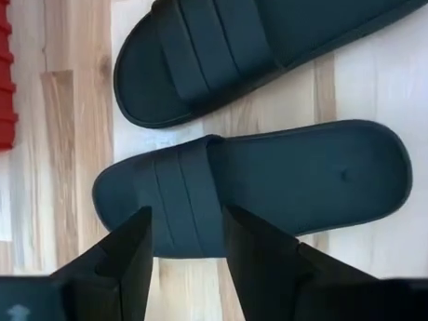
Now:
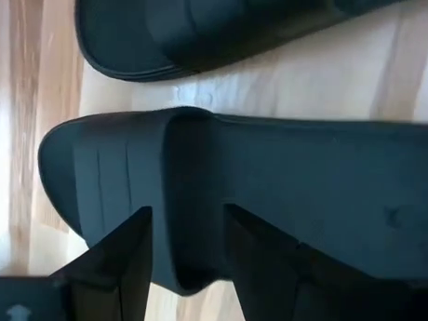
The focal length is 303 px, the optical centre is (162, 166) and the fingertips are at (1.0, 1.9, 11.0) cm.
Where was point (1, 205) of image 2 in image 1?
[47, 250]
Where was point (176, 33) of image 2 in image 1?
[195, 91]
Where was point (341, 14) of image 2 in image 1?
[285, 69]
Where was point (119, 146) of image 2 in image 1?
[172, 168]
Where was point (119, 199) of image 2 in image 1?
[181, 209]
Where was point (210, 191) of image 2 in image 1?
[233, 188]
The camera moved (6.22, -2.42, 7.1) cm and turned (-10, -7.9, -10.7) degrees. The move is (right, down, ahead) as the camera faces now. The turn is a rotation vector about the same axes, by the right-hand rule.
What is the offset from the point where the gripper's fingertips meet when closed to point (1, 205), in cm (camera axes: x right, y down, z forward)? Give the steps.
In image 1: (47, 250)
Lens distortion: small
Without the rotation = (47, 250) rotated by (10, 7.9, 10.7) degrees = (87, 176)
Shift in x = 87 - 1 = 86 px
Pixels from centre = 87 - 162 = -75 px
Depth = (focal length * move right - pixels from centre * move ahead) / shift = (303 * 6.22 - (-75) * 7.1) / 86 = (1884.66 - (-532.5)) / 86 = 2417.16 / 86 = 28.1 cm
Right of the camera ~ -15.2 cm
Down from the camera ~ 3.6 cm
From the fingertips = (right, down, depth) - fingertips = (-15.2, 3.6, 28.1) - (1.0, 1.9, 11.0) = (-16.2, 1.7, 17.1) cm
Between the fingers? no
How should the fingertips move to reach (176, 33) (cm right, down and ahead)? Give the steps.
In image 1: (195, 91)
Lens distortion: small
Without the rotation = (195, 91) rotated by (10, 7.9, 10.7) degrees = (261, 41)
Shift in x = 261 - 176 = 85 px
Pixels from centre = 261 - 162 = 99 px
Depth = (focal length * move right - pixels from centre * move ahead) / shift = (303 * 6.22 - 99 * 7.1) / 85 = (1884.66 - 702.9) / 85 = 1181.76 / 85 = 13.9 cm
Right of the camera = (x - centre x) * depth / focal length = (176 - 162) * 13.9 / 303 = 0.6 cm
Down from the camera = (y - centre y) * depth / focal length = (33 - 166) * 13.9 / 303 = -6.1 cm
From the fingertips = (right, down, depth) - fingertips = (0.6, -6.1, 13.9) - (1.0, 1.9, 11.0) = (-0.4, -8.0, 2.9) cm
Between the fingers? no
